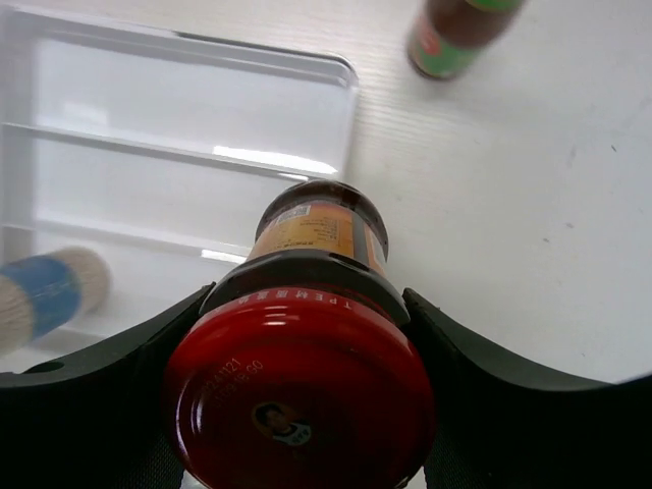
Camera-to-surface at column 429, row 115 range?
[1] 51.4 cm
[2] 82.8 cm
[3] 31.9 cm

3

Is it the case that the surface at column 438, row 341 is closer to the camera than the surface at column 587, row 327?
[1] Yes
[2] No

1

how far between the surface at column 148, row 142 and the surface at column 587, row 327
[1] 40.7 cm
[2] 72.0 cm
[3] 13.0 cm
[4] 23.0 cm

1

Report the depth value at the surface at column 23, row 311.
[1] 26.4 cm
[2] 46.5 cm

1

